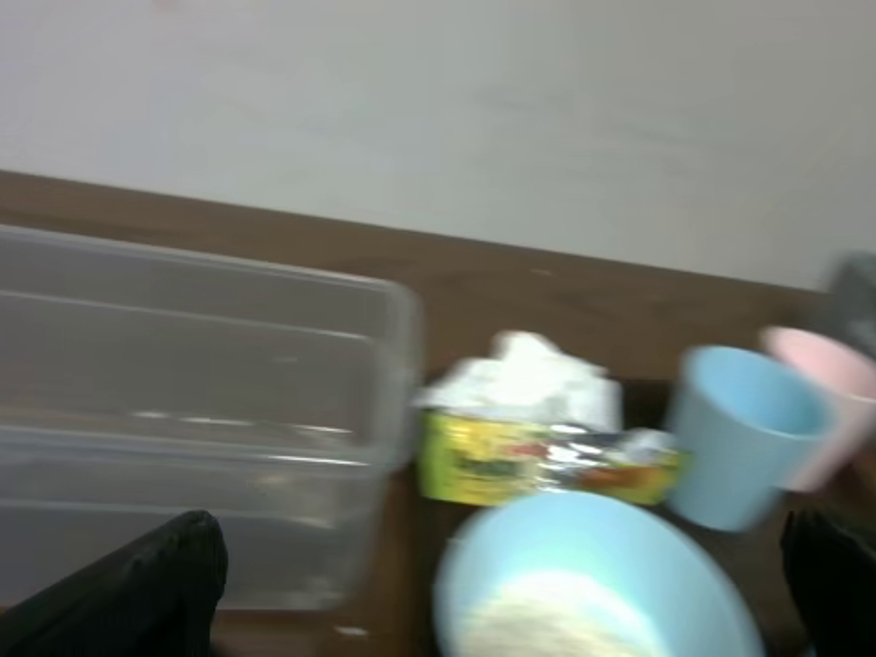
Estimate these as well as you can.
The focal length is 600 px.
Query: Compared with the right side of the image, does the left side show less or more of the light-blue cup at <763, 446>?
Result: less
Query: If a curtain were drawn across the photo starting from the left edge, would the light-blue cup at <763, 446> be hidden before the centre is?
Result: no
Query: Sliding the camera sideways to get the pale pink cup at <840, 364> out of the shot quickest, which way should it move, left or right?
Result: left
